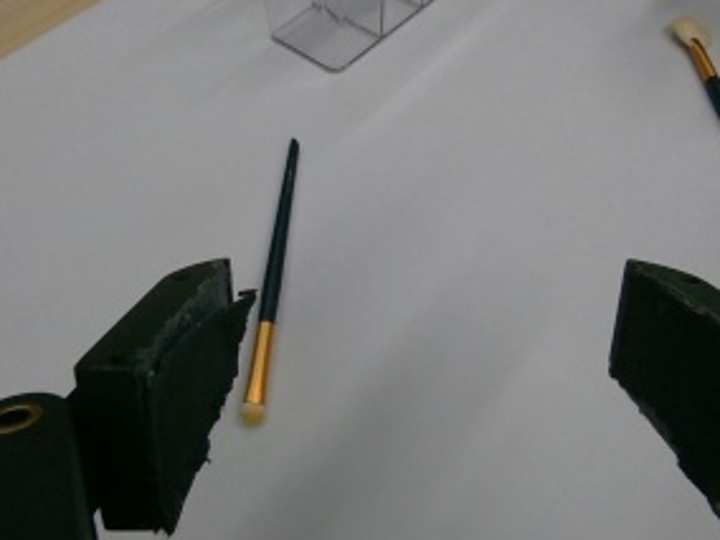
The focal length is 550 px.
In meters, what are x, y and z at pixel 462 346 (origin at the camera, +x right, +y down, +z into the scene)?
(0.045, 0.033, 0.240)

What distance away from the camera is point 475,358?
0.237 metres

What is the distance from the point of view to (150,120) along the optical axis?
1.025 feet

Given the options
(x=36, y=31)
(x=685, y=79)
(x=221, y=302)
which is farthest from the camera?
(x=36, y=31)

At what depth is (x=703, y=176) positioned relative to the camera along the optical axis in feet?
0.930

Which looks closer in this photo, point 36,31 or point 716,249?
point 716,249

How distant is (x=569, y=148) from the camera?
294 millimetres

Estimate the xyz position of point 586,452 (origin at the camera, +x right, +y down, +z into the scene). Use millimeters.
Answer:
(90, 73, 217)

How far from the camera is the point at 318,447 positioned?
221mm

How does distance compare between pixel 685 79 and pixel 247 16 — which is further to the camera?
pixel 247 16

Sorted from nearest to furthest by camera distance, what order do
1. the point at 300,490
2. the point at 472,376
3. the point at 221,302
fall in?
the point at 221,302, the point at 300,490, the point at 472,376

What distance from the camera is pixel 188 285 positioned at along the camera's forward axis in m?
0.088

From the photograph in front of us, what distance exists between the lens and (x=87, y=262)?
0.874 ft

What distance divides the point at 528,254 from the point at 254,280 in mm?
131

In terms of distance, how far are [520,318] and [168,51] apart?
0.264 m

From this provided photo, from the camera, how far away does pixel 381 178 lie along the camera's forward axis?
0.941 ft

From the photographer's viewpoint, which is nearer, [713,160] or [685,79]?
[713,160]

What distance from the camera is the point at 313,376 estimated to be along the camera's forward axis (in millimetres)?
235

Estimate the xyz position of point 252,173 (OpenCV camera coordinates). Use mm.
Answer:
(-56, -51, 291)

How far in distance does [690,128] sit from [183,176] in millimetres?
280

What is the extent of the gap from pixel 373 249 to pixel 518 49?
0.561 feet

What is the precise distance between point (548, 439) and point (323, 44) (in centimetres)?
25.7

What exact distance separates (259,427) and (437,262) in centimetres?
10.9
